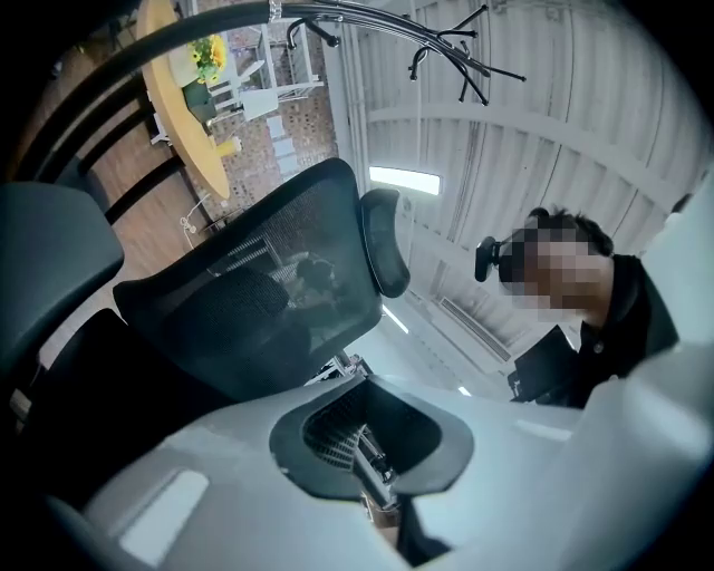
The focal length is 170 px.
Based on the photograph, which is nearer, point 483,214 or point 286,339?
point 286,339

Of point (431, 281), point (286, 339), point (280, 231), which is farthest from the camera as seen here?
point (431, 281)

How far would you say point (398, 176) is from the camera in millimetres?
1573

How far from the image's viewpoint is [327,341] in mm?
459

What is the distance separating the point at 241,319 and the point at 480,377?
3168mm

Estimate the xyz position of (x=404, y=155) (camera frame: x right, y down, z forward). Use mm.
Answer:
(547, -1625, 1708)

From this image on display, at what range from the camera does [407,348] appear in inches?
144.32

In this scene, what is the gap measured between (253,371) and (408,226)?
2316 mm

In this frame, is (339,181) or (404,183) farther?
(404,183)

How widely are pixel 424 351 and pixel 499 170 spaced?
135.29 inches

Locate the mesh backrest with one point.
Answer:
(256, 289)

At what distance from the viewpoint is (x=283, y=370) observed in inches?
14.99

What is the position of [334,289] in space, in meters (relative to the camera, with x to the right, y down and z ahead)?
(-0.064, 0.003, 0.422)

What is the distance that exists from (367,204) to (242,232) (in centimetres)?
27.6

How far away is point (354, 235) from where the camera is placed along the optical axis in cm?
40.7

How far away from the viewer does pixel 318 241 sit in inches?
13.60

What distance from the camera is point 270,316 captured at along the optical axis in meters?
0.32

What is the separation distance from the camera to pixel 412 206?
1.76 meters
